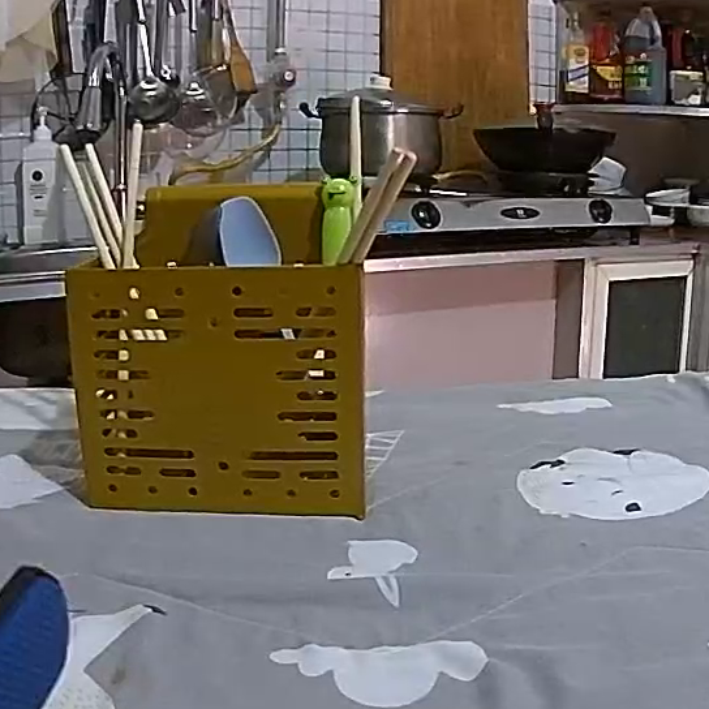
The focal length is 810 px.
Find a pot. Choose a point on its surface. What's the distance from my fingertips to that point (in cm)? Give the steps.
Where the fingertips would meet: at (400, 553), depth ≈ 12.9 cm
Pot: at (531, 149), depth ≈ 164.6 cm
Ahead = object depth - fingertip depth = 164.6 - 12.9 = 151.7 cm
Right of the fingertips ≈ 28.9 cm
Down from the fingertips ≈ -42.1 cm
Total distance = √(ahead² + right² + down²) = √(151.7² + 28.9² + (-42.1)²) = 160.1 cm
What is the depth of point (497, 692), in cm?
25.9
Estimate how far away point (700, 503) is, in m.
0.40
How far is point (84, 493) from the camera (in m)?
0.42
